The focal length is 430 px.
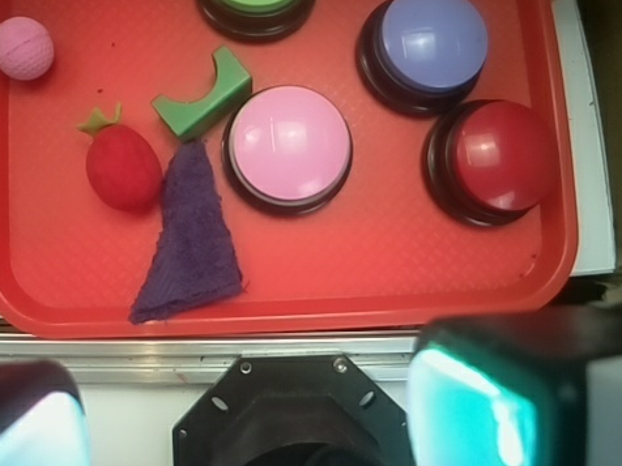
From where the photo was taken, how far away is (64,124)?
0.910 ft

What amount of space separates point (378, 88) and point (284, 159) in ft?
0.291

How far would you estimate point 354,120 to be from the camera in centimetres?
30.6

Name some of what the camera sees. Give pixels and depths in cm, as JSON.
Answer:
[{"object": "purple cloth", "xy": [192, 240], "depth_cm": 27.3}, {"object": "fruit", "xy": [122, 166], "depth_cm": 24.2}]

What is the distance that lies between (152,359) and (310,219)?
0.465ft

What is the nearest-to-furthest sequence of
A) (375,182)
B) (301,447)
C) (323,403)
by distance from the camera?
(301,447) < (323,403) < (375,182)

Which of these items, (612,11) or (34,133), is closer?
(34,133)

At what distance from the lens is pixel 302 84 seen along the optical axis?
302mm

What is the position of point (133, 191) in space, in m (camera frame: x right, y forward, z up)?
(-0.106, 0.248, 0.025)

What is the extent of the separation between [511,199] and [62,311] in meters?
0.305

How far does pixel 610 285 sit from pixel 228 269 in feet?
0.993

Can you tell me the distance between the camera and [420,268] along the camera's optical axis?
0.308 m

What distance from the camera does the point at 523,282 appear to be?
0.319m

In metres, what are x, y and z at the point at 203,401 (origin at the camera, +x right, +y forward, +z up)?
(-0.066, 0.259, -0.104)

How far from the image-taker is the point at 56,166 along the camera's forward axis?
0.903 feet

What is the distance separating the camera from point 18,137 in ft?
0.892

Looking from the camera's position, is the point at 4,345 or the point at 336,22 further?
the point at 336,22

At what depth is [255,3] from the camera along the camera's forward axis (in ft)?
0.884
